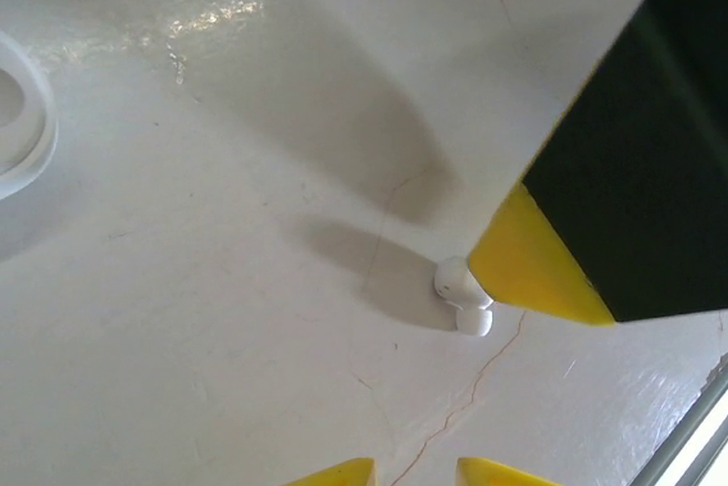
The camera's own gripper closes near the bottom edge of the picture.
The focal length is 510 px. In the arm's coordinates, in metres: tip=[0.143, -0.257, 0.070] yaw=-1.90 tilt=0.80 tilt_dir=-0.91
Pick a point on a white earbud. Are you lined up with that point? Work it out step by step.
White earbud: at (456, 286)
Going straight down, the gripper lands at: (317, 454)
Offset right in the image ≈ 0.044 m
Offset up in the image ≈ 0.051 m
Image right, in the arm's axes = (cos(yaw), sin(yaw)) = (cos(-1.90), sin(-1.90)) = (-0.323, -0.946)
Image up, in the arm's axes = (-sin(yaw), cos(yaw)) = (0.946, -0.323)
Move = offset right · image right + offset up · image up = 0.044 · (-0.323, -0.946) + 0.051 · (0.946, -0.323) = (0.034, -0.058) m
New position = tip + move = (0.143, -0.257) + (0.034, -0.058) = (0.177, -0.315) m
Length of the move = √(0.034² + (-0.058)²) = 0.067 m
Lined up (within 0.02 m)? 0.067 ≥ 0.02, so no
